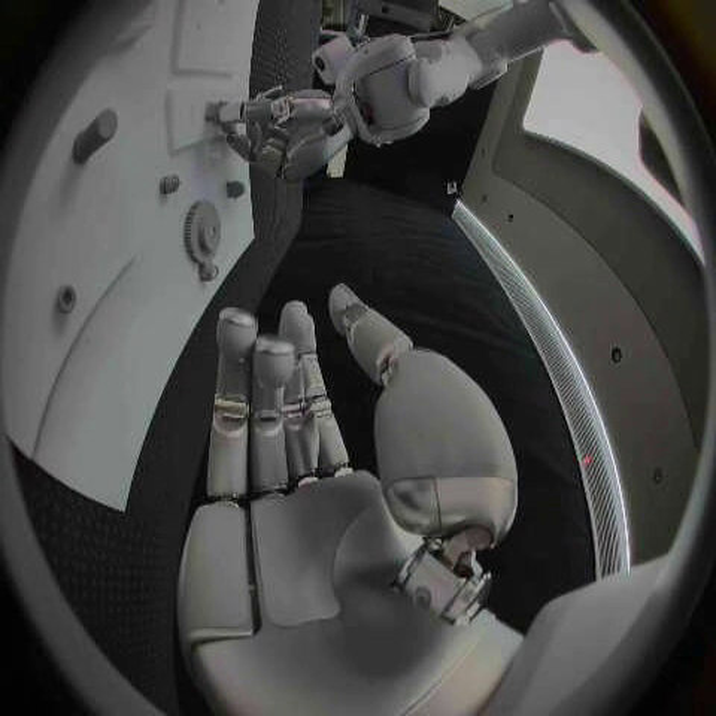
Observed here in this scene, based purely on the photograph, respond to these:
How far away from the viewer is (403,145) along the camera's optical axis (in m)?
1.82

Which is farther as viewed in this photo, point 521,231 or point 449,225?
point 449,225

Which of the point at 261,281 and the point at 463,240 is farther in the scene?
the point at 463,240

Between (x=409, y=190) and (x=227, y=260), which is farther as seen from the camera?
(x=409, y=190)

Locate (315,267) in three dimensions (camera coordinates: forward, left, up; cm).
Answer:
(124.2, 24.2, 46.9)

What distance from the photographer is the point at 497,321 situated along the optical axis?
4.101 ft

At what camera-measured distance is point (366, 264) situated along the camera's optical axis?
4.362 feet

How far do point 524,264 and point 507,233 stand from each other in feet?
1.14

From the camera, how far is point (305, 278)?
117.6 cm

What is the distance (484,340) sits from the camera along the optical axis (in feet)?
3.63

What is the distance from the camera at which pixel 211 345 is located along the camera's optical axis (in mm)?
253

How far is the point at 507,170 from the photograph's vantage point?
1248 millimetres

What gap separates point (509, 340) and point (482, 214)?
1.39 m

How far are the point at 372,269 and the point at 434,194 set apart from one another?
1797mm

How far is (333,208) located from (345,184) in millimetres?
810

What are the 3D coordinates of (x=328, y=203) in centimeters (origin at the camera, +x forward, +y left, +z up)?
(188.8, 25.4, 131.1)

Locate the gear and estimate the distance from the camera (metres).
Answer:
(202,231), 0.166 metres

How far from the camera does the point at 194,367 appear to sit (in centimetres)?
21.6
